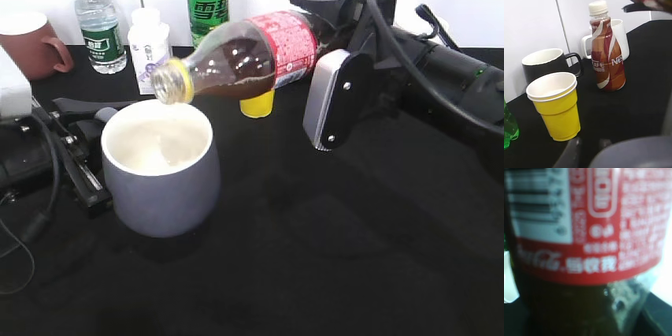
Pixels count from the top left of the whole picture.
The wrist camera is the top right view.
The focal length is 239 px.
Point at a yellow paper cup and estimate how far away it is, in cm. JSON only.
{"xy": [554, 107], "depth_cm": 31.4}
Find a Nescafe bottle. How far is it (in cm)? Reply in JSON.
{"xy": [606, 49], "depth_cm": 41.5}
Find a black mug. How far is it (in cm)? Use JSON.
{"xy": [548, 64], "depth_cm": 42.4}
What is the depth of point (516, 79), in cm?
50.5
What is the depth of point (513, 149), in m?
0.348
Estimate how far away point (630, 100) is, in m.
0.399
